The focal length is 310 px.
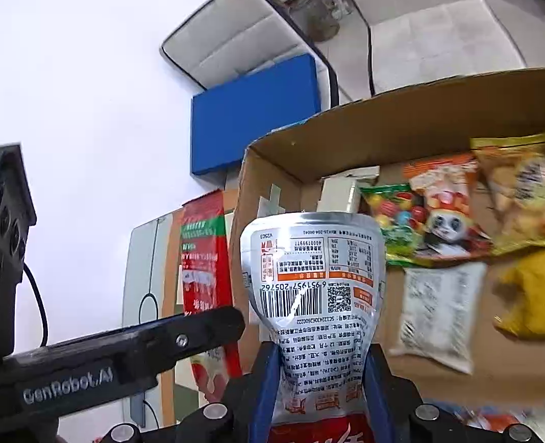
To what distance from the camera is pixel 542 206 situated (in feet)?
0.60

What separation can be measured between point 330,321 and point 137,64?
101.2cm

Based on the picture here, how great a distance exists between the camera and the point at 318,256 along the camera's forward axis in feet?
0.33

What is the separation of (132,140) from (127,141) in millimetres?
16

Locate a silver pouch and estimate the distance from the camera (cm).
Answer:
(312,282), 10.0 cm

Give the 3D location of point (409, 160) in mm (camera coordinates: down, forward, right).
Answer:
(-73, 323, 149)

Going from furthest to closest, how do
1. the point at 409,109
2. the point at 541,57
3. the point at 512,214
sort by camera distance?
the point at 541,57 > the point at 409,109 > the point at 512,214

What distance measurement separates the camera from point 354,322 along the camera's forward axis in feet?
0.32

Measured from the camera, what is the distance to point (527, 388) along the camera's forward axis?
0.559 ft

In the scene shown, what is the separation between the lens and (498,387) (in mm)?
190

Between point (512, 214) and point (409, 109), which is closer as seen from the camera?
point (512, 214)

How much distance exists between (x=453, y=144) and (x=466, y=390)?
9.57 inches

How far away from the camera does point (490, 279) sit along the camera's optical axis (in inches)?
9.12

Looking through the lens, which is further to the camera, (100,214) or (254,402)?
(100,214)

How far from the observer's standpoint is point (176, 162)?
0.93m

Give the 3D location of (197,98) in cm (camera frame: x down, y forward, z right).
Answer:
(-42.1, 99.5, -26.5)

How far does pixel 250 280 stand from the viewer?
0.11 meters

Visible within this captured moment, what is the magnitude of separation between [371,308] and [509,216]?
0.21 m
